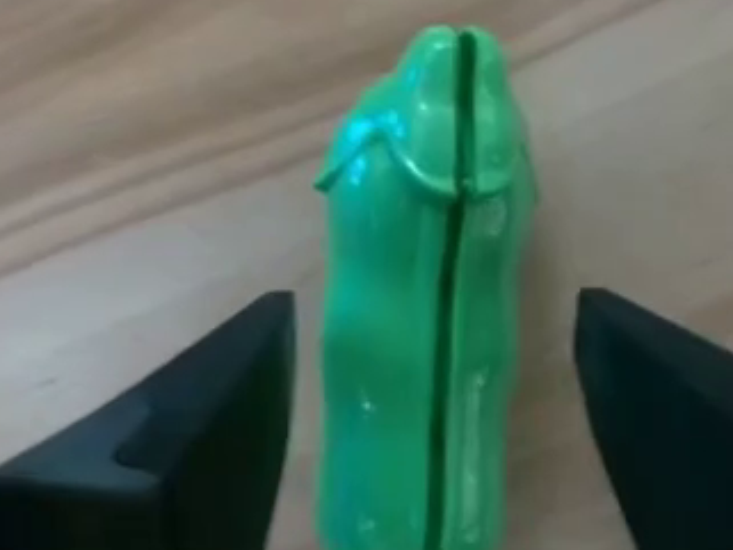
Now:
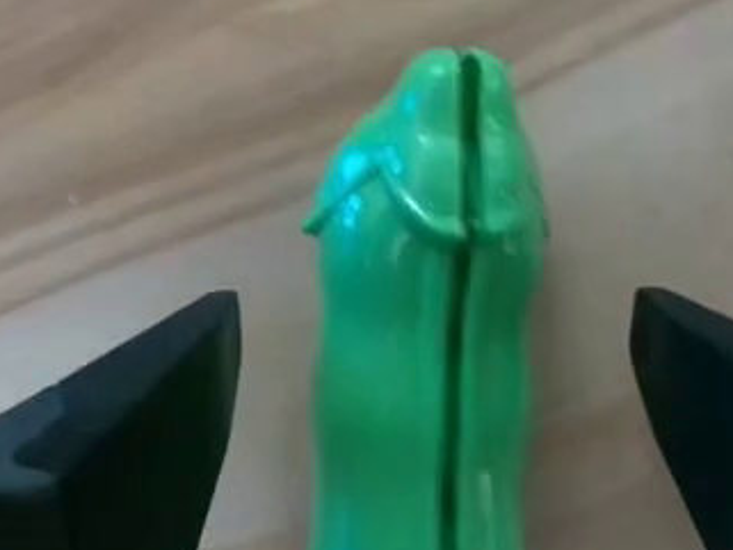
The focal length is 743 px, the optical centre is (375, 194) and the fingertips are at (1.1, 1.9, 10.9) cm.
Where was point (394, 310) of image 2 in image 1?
[394, 258]
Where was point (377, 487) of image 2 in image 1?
[376, 417]
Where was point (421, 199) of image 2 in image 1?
[419, 161]
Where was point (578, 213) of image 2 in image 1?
[571, 174]
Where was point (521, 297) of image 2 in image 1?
[507, 250]
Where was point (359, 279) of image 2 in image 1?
[364, 231]
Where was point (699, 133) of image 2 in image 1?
[686, 105]
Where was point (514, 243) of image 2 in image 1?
[504, 201]
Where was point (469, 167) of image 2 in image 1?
[463, 133]
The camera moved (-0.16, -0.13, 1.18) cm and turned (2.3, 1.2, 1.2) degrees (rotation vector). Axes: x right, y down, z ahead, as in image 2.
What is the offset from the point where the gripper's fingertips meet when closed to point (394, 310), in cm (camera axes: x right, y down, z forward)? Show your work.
In image 1: (394, 258)
Lens distortion: small
Without the rotation = (394, 258) rotated by (-2.3, -1.2, -1.2) degrees = (380, 288)
Shift in y = 288 - 310 = -22 px
Pixels from centre = 288 - 194 = 94 px
Depth = (focal length × move down - pixels from centre × move ahead) / shift = (743 × (-0.13) - 94 × 1.18) / (-22) = (-96.59 - 110.92) / (-22) = -207.51 / (-22) = 9.4 cm
Right of the camera = (x - centre x) × depth / focal length = (394 - 375) × 9.4 / 743 = 0.2 cm
Down from the camera = (y - centre y) × depth / focal length = (310 - 194) × 9.4 / 743 = 1.5 cm
From the fingertips = (right, down, depth) - fingertips = (0.2, 1.5, 9.4) - (1.1, 1.9, 10.9) = (-0.9, -0.4, -1.5) cm
Is that point where the fingertips would close? yes
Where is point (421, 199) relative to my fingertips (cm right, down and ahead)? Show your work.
In image 1: (419, 161)
Lens distortion: small
Without the rotation = (419, 161) rotated by (-2.3, -1.2, -1.2) degrees = (403, 190)
Shift in x = 403 - 421 = -18 px
Pixels from centre = 403 - 375 = 28 px
Depth = (focal length × move right - pixels from centre × move ahead) / shift = (743 × (-0.16) - 28 × 1.18) / (-18) = (-118.88 - 33.04) / (-18) = -151.92 / (-18) = 8.4 cm
Right of the camera = (x - centre x) × depth / focal length = (421 - 375) × 8.4 / 743 = 0.5 cm
Down from the camera = (y - centre y) × depth / focal length = (199 - 194) × 8.4 / 743 = 0.1 cm
From the fingertips = (right, down, depth) - fingertips = (0.5, 0.1, 8.4) - (1.1, 1.9, 10.9) = (-0.6, -1.8, -2.5) cm
Is that point where the fingertips would close? no
